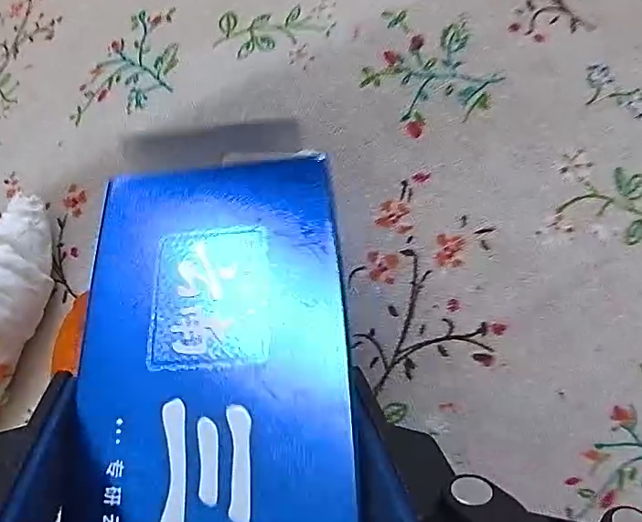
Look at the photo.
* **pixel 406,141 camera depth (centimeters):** 16.7
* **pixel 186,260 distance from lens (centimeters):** 12.3
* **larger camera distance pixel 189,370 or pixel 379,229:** pixel 379,229
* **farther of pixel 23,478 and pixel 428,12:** pixel 428,12
